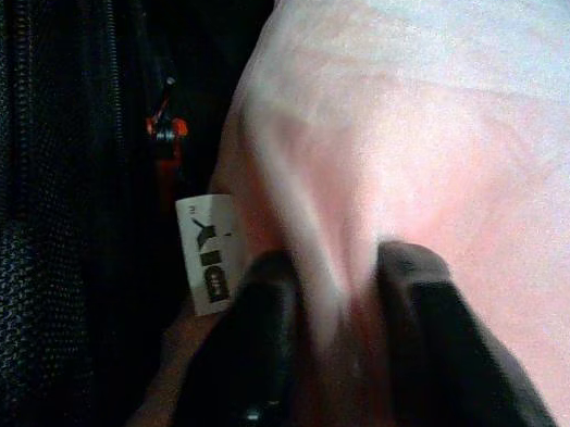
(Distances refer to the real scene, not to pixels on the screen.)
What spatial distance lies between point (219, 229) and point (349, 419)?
0.211 feet

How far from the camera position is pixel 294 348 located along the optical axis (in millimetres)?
69

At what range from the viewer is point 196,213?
12.7 cm

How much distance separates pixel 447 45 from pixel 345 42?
32 mm

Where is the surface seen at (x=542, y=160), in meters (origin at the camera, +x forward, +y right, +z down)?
(0.127, 0.075, -0.016)

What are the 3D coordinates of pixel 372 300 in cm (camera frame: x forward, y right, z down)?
(8.0, 1.6, 1.6)

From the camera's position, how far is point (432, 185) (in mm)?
109

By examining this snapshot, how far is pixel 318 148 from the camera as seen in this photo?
0.106 m

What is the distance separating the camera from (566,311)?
10.7 cm

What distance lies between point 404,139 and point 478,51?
52 mm

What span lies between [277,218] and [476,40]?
0.317 ft

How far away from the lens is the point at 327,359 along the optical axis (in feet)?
0.254

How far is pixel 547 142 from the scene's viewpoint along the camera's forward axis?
13.0cm

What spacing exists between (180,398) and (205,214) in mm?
68

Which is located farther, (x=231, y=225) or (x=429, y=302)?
(x=231, y=225)

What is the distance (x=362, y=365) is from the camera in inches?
3.03

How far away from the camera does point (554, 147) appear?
0.427ft

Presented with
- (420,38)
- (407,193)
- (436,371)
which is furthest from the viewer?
(420,38)

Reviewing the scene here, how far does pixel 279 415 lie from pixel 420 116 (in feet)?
0.284

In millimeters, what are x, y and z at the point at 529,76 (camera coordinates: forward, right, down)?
(140, 78, -44)

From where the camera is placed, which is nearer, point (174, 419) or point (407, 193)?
point (174, 419)

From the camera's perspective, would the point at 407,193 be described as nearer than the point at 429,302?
No

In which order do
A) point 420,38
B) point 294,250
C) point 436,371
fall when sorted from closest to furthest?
point 436,371 → point 294,250 → point 420,38
